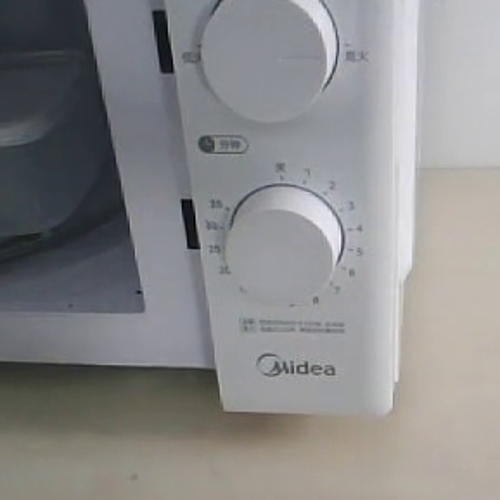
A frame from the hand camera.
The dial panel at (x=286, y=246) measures 4.5 cm across.
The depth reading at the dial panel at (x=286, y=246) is 32.2 cm.
